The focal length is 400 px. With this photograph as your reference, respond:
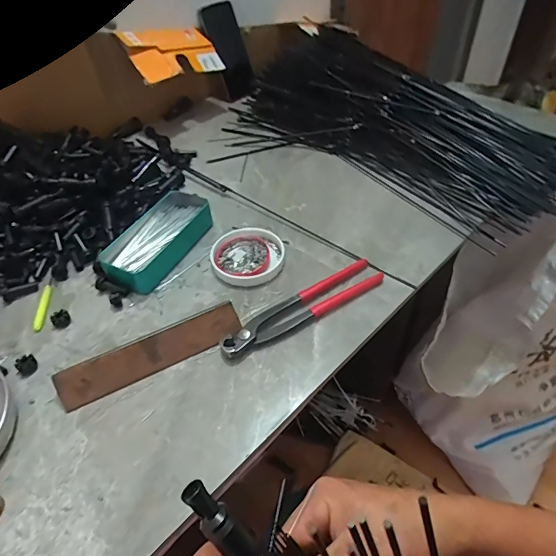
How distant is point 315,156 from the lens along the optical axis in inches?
26.56

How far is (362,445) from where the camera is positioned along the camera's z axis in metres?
1.091

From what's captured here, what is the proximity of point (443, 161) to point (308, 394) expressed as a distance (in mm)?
414

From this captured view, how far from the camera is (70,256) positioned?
20.65 inches

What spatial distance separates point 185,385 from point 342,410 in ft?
2.643

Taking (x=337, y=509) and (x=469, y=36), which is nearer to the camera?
(x=337, y=509)

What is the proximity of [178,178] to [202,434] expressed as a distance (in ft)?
1.311

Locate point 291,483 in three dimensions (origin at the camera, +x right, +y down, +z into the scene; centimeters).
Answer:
(3.4, 52.4, 102.9)

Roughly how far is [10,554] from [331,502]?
9.68 inches

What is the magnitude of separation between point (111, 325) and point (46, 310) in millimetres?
81

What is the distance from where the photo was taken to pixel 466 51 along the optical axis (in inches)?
82.69

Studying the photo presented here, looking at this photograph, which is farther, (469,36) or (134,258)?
(469,36)

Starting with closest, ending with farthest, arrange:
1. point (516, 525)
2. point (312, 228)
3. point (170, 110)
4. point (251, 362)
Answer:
point (516, 525) → point (251, 362) → point (312, 228) → point (170, 110)

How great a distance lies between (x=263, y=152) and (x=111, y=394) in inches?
18.40

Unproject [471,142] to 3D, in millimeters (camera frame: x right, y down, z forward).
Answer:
(286, -201, 599)

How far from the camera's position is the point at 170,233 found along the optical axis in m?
0.534

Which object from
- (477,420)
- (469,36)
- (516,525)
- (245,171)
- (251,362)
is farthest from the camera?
(469,36)

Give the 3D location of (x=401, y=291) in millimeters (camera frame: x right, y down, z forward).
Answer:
(142, 16, 464)

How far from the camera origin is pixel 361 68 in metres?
0.737

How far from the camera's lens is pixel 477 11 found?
198.7 centimetres

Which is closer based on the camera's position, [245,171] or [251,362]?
[251,362]

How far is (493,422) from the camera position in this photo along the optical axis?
3.161 ft

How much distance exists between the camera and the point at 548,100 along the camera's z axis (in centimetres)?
101.3
